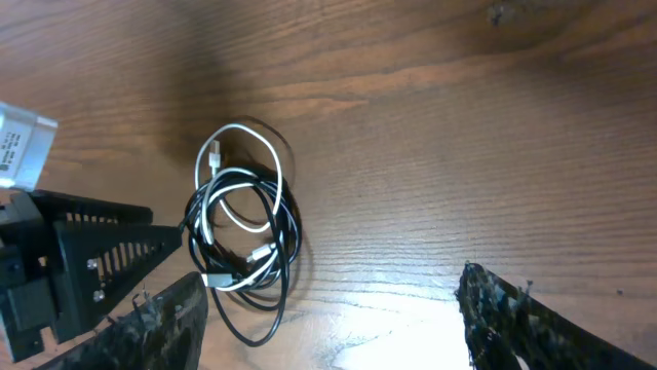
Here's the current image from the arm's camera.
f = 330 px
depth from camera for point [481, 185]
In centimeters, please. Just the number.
25.0
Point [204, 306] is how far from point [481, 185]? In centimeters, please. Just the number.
21.9
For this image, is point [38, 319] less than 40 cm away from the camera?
yes
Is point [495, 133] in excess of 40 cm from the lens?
no
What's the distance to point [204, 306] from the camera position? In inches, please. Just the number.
3.8
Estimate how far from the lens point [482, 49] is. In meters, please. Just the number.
0.246
